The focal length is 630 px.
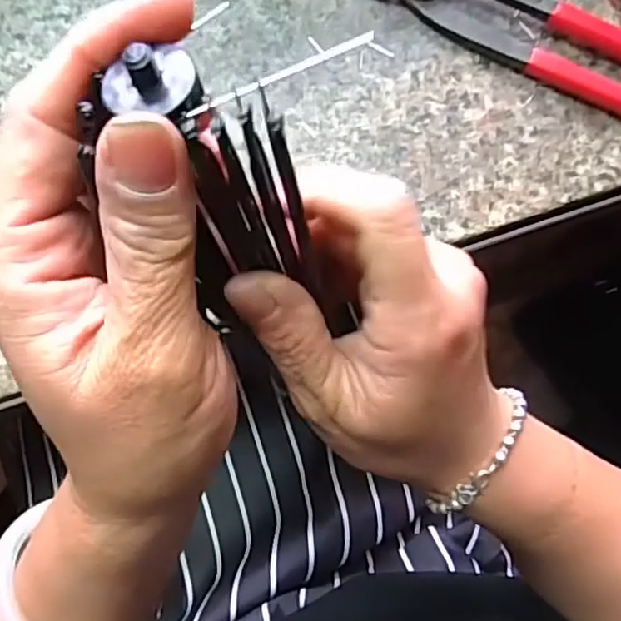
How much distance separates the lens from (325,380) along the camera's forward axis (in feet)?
0.613

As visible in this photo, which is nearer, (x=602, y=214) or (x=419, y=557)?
(x=419, y=557)

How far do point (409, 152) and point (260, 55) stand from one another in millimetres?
91

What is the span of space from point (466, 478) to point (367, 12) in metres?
0.241

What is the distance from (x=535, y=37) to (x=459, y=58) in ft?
0.128

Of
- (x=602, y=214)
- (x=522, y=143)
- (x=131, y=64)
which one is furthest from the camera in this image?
(x=602, y=214)

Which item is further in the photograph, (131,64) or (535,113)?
(535,113)

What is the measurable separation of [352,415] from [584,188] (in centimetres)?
20.3

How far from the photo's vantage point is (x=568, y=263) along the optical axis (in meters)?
0.977

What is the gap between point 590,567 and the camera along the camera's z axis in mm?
248

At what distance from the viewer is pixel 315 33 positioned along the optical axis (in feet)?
1.102

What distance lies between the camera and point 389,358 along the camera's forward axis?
0.176 m

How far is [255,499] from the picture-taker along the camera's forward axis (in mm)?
436

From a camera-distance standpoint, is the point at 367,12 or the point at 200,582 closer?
the point at 367,12

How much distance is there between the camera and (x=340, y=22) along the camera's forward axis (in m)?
0.336

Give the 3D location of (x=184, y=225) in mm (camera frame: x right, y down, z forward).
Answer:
(-26, -17, 134)

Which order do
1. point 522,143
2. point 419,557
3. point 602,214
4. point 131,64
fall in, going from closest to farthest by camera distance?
point 131,64, point 522,143, point 419,557, point 602,214

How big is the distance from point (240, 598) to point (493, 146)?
29.5cm

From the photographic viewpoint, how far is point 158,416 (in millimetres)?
141

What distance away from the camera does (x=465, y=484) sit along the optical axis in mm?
221

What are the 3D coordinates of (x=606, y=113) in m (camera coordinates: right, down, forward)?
(0.148, -0.097, 0.328)

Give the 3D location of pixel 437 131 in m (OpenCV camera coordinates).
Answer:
(0.064, -0.088, 0.328)

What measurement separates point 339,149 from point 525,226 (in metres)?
0.102
